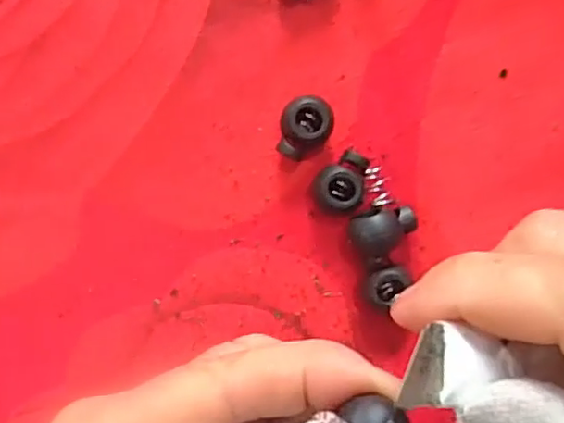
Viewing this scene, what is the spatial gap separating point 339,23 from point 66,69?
0.283 feet

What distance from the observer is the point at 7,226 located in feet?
0.602

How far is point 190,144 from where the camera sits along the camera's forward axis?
18.8cm

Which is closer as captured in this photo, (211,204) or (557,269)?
(557,269)

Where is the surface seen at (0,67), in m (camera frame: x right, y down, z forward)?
(-0.091, -0.047, 0.182)

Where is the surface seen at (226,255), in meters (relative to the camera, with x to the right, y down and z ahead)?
(-0.019, 0.014, 0.191)

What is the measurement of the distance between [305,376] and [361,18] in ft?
0.360

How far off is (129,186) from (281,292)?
6.0 centimetres

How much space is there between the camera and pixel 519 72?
0.618ft

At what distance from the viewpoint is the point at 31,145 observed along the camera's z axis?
0.600ft

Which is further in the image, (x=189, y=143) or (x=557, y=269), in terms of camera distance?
(x=189, y=143)

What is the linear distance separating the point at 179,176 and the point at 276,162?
31mm

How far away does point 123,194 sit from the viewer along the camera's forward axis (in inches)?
7.39

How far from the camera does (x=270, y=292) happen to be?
0.630ft

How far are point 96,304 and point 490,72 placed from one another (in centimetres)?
13.9

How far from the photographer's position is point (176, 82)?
0.613ft

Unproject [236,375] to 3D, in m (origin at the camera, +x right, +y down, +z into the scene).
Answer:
(-0.011, 0.039, 0.139)

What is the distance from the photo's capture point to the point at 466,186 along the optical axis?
18.7 cm

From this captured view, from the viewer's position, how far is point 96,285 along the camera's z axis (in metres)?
0.188
